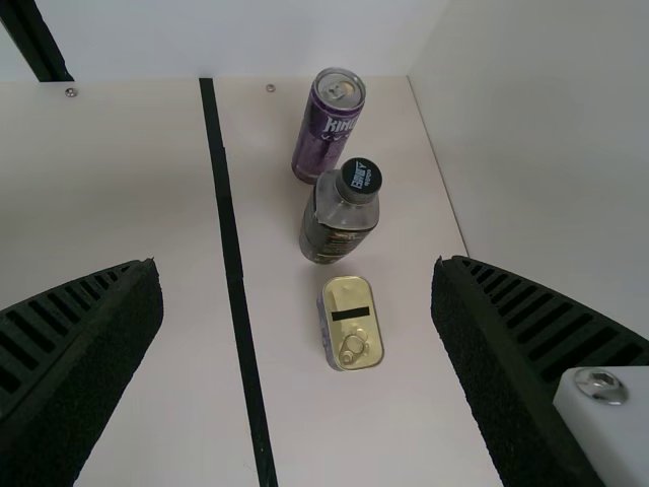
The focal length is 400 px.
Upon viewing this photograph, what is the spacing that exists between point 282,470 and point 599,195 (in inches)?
15.92

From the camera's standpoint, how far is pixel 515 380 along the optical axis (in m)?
0.066

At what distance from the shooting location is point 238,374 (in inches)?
16.85

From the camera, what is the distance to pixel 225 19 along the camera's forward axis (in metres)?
0.478

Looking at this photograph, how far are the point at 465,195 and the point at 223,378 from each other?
1.254 ft

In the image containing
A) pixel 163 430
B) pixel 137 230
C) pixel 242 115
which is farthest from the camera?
pixel 242 115

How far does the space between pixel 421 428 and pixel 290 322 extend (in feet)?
0.628

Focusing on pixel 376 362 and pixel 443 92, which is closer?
pixel 376 362

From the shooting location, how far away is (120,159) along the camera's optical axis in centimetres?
48.6

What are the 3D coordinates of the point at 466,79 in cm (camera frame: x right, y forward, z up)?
(18.2, 50.9, 21.0)

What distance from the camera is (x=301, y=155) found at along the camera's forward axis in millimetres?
487

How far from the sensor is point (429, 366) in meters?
0.478

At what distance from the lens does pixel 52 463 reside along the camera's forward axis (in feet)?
0.212

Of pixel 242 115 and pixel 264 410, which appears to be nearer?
pixel 264 410

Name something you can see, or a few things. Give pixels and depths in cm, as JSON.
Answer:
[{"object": "dark bottle", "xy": [339, 224], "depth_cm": 38.4}, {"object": "purple can", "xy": [327, 128], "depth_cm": 41.9}, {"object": "SPAM tin", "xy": [350, 322], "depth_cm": 42.9}]

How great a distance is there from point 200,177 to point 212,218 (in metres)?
0.059

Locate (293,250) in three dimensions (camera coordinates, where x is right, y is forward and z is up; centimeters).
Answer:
(-3.9, 49.3, -0.9)

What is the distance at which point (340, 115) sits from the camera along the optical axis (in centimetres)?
40.1
